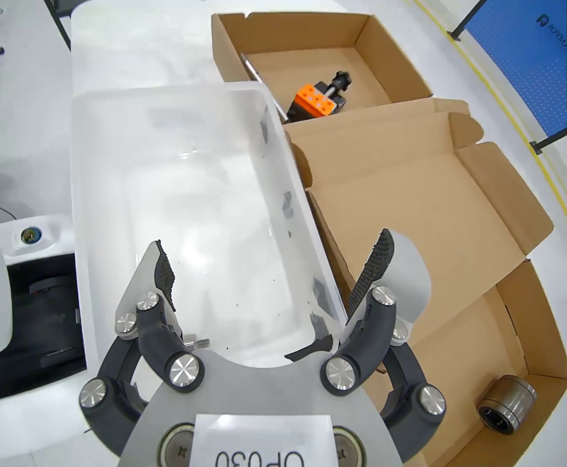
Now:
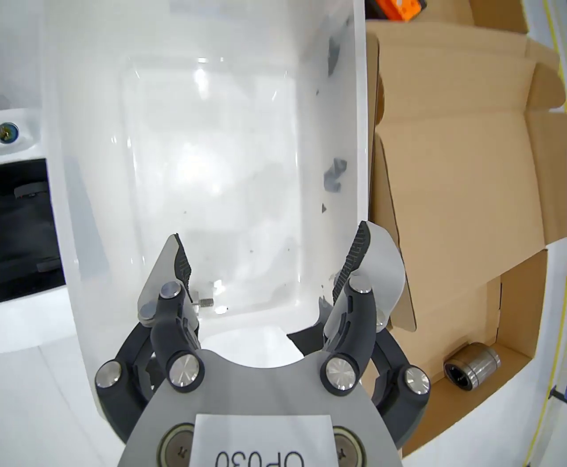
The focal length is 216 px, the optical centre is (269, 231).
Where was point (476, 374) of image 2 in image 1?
[513, 411]
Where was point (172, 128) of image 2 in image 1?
[161, 207]
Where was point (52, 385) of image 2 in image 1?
out of view
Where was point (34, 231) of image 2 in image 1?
[43, 325]
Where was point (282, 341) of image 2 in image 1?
hidden
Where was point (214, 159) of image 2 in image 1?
[195, 226]
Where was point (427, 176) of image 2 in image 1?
[376, 210]
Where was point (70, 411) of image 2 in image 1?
out of view
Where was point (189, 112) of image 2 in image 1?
[174, 194]
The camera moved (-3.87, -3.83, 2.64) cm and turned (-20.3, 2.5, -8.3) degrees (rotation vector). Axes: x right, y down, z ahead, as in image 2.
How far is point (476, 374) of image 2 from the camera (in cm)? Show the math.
In image 1: (513, 411)
Lens distortion: too large to triangulate
Depth ≈ 29.4 cm
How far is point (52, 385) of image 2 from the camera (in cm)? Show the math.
In image 1: out of view, so can't triangulate
Depth ≈ 77.1 cm
